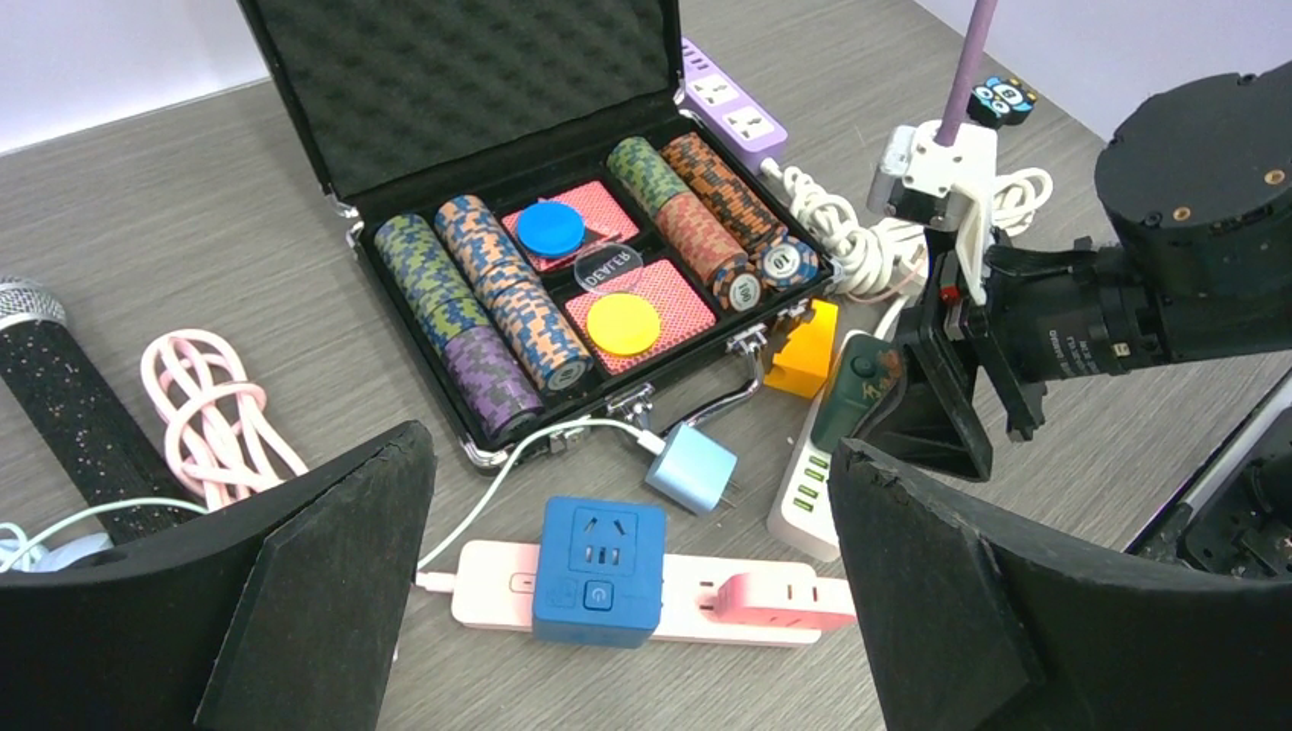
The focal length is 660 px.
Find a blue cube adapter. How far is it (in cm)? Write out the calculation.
Pixel: (599, 565)
Endpoints: (537, 567), (661, 578)
Size in the image = sqrt((661 - 537)**2 + (578 - 567)**2) = 124 px
True size ~ 5.8 cm
Distance = focal length * true size / size in the image = 660 * 5.8 / 124 = 30.9 cm
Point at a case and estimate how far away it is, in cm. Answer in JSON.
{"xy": [459, 92], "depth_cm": 46.8}
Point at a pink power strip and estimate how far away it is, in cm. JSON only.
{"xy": [489, 579], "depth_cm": 35.6}
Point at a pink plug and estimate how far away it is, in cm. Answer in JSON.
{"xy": [764, 599], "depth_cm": 31.3}
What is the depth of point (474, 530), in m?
0.395
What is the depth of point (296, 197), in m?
0.506
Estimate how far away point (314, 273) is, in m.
0.473
